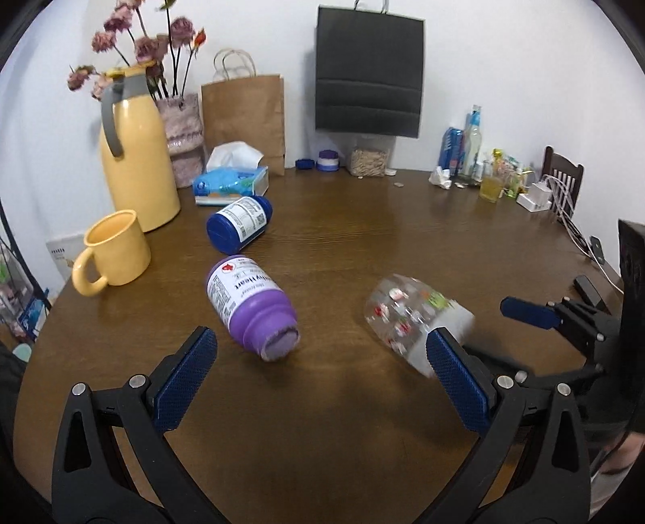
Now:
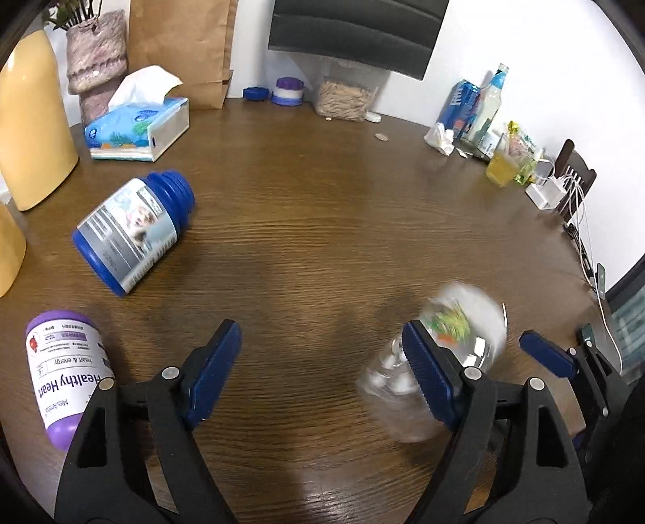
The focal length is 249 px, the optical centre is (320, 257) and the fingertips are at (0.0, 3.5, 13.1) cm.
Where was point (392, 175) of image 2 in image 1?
[410, 211]
